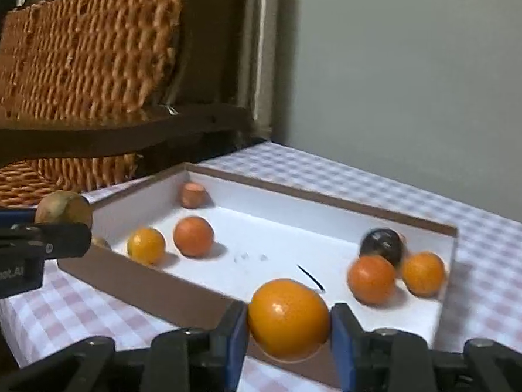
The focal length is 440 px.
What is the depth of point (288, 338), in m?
0.131
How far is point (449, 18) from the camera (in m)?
0.591
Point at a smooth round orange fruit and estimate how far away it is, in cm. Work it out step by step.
Position in the image: (289, 319)
Edge pixels: (289, 279), (289, 361)
Apparent size = 361 - 279 = 82 px
Physical size ≈ 2.7 cm
Depth = focal length * physical size / apparent size = 440 * 2.7 / 82 = 14.5 cm
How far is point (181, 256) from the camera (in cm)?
41.2
